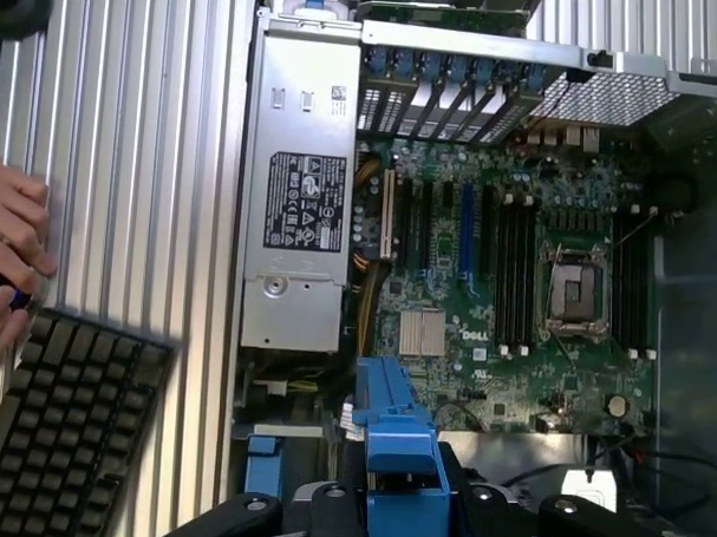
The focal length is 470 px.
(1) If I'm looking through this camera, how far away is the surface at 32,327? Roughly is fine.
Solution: ~41 cm
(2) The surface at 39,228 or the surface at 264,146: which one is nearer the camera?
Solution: the surface at 264,146
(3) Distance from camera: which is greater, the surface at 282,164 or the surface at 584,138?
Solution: the surface at 584,138
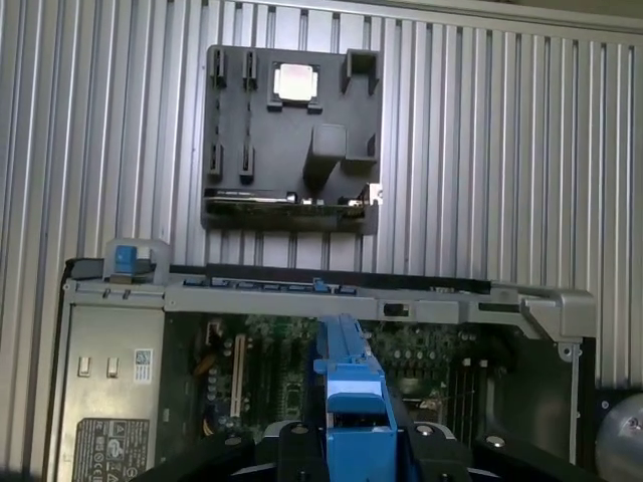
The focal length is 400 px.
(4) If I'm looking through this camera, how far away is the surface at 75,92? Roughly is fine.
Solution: ~45 cm
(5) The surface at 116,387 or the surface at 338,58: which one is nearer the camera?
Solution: the surface at 116,387
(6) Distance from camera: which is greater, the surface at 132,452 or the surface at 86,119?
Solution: the surface at 86,119
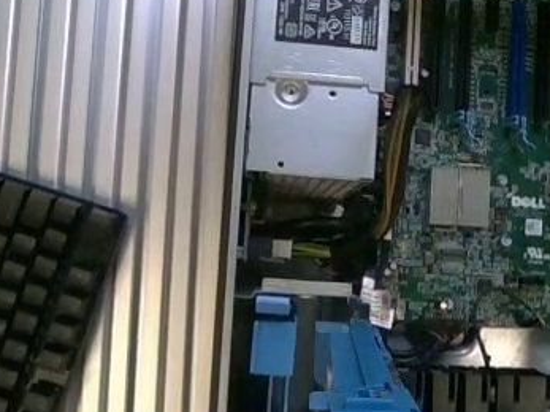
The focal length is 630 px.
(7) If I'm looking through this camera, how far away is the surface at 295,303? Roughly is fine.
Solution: ~31 cm
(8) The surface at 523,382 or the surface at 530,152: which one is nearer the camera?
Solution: the surface at 523,382
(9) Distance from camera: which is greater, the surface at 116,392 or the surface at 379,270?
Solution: the surface at 116,392
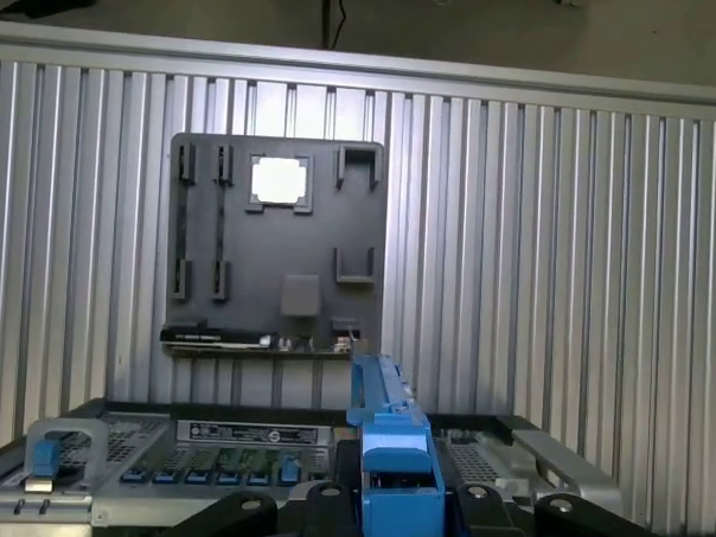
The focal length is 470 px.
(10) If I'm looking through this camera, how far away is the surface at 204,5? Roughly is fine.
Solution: ~130 cm
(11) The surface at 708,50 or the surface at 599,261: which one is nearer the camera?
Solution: the surface at 599,261
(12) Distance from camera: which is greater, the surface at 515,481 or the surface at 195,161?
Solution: the surface at 195,161
